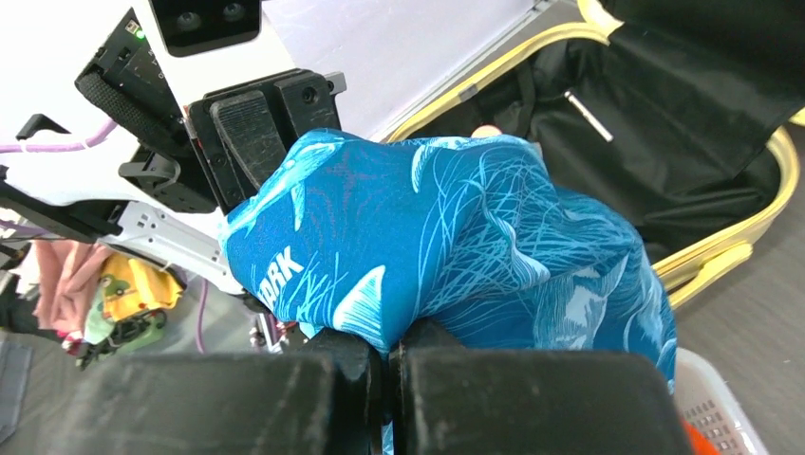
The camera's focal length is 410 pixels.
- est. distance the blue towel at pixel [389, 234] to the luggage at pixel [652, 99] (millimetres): 592
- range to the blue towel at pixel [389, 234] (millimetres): 95
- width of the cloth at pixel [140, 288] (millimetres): 162
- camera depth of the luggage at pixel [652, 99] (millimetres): 543
